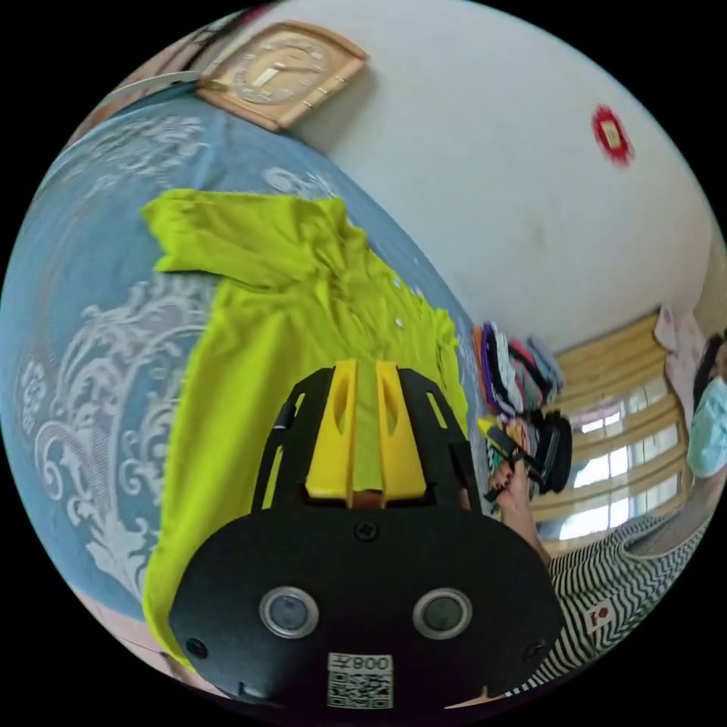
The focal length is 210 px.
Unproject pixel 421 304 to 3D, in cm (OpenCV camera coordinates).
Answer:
(16.6, -20.5, 62.8)

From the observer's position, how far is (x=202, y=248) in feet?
0.60

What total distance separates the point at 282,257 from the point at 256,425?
0.766 ft

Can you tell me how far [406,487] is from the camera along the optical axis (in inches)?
2.48

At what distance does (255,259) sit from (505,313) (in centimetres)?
141.2

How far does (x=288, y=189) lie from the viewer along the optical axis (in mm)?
345

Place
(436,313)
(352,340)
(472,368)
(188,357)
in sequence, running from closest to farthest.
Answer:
(188,357) < (352,340) < (436,313) < (472,368)

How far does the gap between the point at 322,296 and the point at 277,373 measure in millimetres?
149

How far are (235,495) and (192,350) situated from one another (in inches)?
5.99

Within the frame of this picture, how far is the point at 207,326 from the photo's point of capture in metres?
0.19

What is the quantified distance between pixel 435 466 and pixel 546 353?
176.3cm

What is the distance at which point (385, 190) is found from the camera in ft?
2.11

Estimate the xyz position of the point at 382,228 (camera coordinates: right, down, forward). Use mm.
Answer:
(47, -465, 608)

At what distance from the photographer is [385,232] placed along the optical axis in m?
0.62

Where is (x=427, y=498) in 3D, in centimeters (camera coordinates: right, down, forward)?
(2.0, 4.3, 6.2)

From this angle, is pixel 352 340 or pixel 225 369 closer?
pixel 225 369

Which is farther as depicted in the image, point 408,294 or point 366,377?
point 408,294

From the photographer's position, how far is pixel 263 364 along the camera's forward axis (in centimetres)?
22.3

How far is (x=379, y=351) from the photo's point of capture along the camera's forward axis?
0.41 metres

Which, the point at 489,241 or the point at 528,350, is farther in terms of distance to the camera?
the point at 528,350

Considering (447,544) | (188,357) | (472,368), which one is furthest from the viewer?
(472,368)

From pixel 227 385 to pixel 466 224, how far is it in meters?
1.01

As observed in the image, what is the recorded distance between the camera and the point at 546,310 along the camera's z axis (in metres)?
1.07
